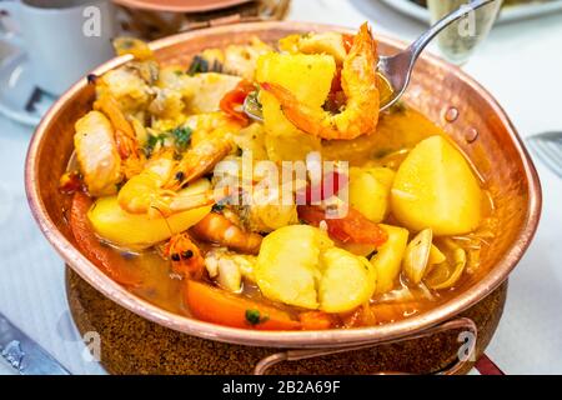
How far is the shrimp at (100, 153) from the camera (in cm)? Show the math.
Endpoints: (89, 111), (110, 195)
True size: about 4.6 cm
Apparent size = sqrt((110 - 89)^2 + (195 - 111)^2) = 87 px
Focal length: about 740 px
Distance = focal length * true size / apparent size = 740 * 4.6 / 87 = 39.1 cm
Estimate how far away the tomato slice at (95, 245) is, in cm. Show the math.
Endpoints: (74, 192), (135, 287)
True size: about 5.8 cm
Apparent size = sqrt((135 - 74)^2 + (287 - 192)^2) = 113 px
Distance = focal length * true size / apparent size = 740 * 5.8 / 113 = 38.0 cm
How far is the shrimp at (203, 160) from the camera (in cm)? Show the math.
Endpoints: (165, 186), (232, 137)
True size: about 4.5 cm
Apparent size = sqrt((232 - 165)^2 + (186 - 137)^2) = 83 px
Distance = focal length * true size / apparent size = 740 * 4.5 / 83 = 40.1 cm
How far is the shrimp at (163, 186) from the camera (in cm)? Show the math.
Endpoints: (124, 210), (179, 162)
True size: about 3.7 cm
Apparent size = sqrt((179 - 124)^2 + (210 - 162)^2) = 73 px
Distance = focal length * true size / apparent size = 740 * 3.7 / 73 = 37.5 cm
